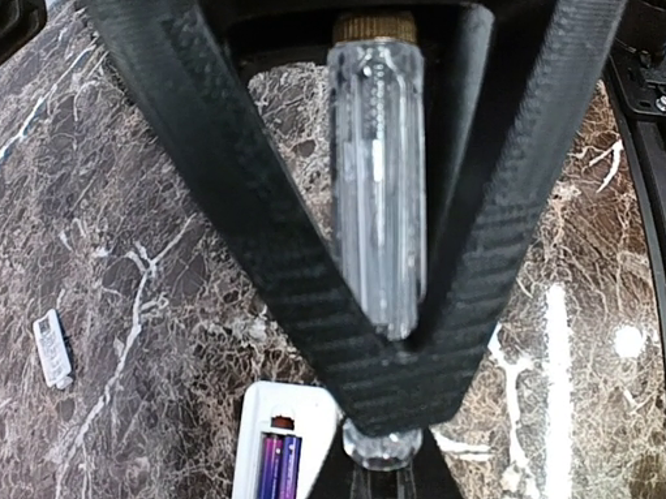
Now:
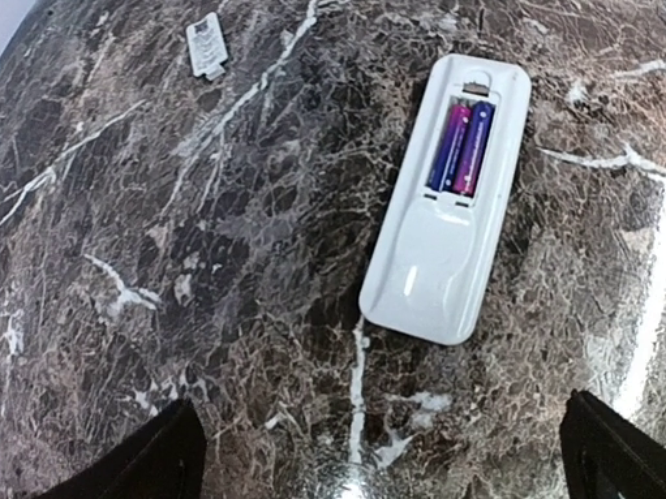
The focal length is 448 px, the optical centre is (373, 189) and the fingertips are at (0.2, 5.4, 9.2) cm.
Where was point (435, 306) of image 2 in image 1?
out of view
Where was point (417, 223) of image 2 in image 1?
out of view
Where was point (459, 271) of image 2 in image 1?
out of view
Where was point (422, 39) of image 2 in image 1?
[236, 351]
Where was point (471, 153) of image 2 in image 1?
[286, 483]
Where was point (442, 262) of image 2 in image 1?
out of view
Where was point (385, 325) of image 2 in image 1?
out of view
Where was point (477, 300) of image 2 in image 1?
out of view
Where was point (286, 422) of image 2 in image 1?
out of view
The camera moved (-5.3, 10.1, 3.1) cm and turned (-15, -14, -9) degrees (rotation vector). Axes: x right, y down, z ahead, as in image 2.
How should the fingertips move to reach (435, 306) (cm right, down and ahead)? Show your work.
Match in image 1: out of view, so can't triangulate
Depth by eye ≈ 17.0 cm
Right of the camera ≈ 2.4 cm
Down from the camera ≈ 4.6 cm
Offset = (right, down, depth) - fingertips = (2.4, 4.6, 17.0) - (0.2, 5.4, 9.2) = (2.2, -0.8, 7.8) cm
If I closed now, would that point be between the fingertips? no
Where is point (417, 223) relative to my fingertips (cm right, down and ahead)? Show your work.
Match in image 1: out of view, so can't triangulate
Depth by eye ≈ 18.1 cm
Right of the camera = (x - centre x) × depth / focal length = (417 - 373) × 18.1 / 448 = 1.8 cm
Down from the camera = (y - centre y) × depth / focal length = (223 - 189) × 18.1 / 448 = 1.4 cm
Offset = (right, down, depth) - fingertips = (1.8, 1.4, 18.1) - (0.2, 5.4, 9.2) = (1.6, -4.0, 8.9) cm
If I closed now, would that point be between the fingertips? no
